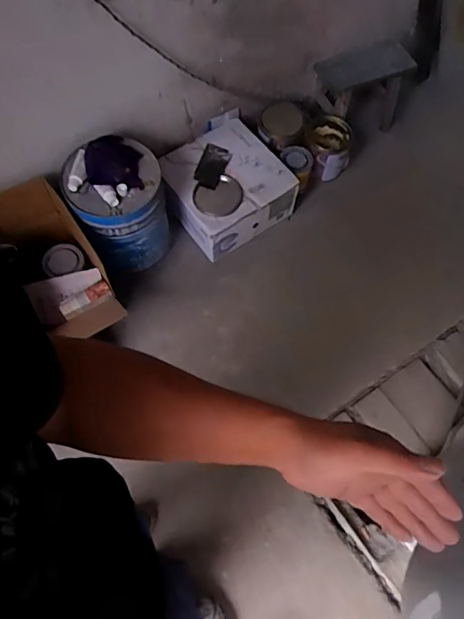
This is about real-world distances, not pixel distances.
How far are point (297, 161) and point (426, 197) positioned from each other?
0.495 m

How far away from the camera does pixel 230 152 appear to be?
4.916ft

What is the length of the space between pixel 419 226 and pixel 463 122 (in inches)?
13.85

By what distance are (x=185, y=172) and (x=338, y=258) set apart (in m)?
0.619

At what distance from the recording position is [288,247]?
5.452ft

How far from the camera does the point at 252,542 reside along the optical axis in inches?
49.96

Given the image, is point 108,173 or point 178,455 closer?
point 178,455

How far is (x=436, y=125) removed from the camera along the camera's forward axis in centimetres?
160.9

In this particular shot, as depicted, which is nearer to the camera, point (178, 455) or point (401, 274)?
point (178, 455)

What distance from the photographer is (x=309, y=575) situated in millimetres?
1246

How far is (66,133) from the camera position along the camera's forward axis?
4.153 feet

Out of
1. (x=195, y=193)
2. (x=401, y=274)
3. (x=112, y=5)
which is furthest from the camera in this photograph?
(x=401, y=274)

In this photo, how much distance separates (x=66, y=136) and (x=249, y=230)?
0.579 meters

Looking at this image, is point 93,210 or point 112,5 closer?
point 112,5

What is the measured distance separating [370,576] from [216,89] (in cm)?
136.2

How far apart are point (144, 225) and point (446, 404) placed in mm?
988

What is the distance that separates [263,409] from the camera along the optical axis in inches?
16.14

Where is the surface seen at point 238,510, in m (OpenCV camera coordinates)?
(0.016, 0.526, 1.298)

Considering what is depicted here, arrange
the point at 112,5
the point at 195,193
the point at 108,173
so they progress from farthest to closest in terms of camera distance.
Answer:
1. the point at 195,193
2. the point at 108,173
3. the point at 112,5

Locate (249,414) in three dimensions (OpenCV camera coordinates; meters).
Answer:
(0.014, 0.086, 0.408)

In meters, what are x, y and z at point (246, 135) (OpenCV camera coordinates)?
(0.043, -0.533, 1.521)

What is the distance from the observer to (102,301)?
1.322 metres

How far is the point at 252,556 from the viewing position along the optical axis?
4.123 ft
